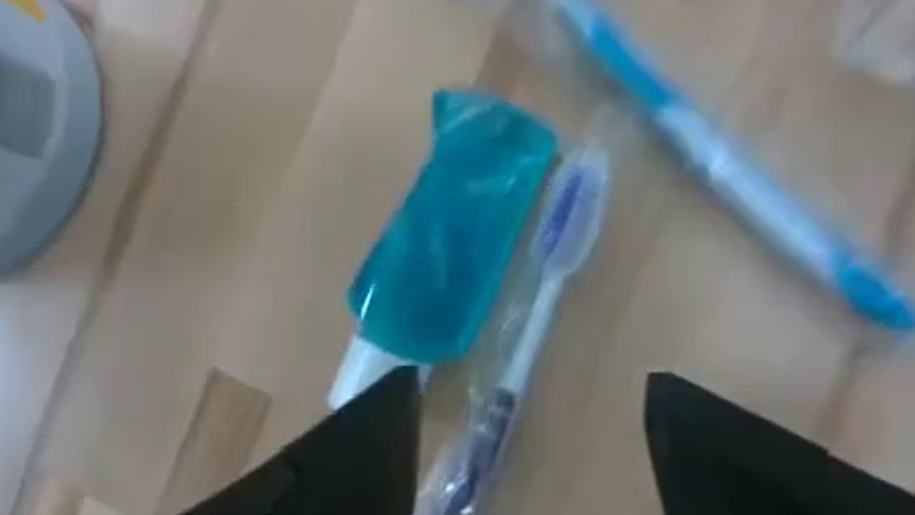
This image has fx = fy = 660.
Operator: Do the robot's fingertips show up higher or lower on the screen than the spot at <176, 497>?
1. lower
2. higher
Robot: 2
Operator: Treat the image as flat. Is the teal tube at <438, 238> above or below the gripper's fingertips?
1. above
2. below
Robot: 1
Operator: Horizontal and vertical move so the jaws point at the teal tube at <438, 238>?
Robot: left by 1.9cm and up by 0.9cm
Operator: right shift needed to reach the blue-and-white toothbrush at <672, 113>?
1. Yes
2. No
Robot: 1
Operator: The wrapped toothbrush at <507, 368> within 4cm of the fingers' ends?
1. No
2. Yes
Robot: 1
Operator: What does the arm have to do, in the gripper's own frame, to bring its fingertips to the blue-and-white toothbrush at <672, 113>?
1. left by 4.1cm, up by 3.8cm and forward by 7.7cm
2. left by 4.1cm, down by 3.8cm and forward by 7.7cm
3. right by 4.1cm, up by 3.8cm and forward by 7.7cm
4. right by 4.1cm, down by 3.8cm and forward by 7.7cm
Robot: 3
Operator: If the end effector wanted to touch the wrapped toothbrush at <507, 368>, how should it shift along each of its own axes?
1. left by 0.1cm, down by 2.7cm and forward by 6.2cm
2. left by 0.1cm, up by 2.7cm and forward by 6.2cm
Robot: 1
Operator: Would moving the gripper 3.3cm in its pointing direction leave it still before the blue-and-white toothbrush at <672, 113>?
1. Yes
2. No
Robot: 1
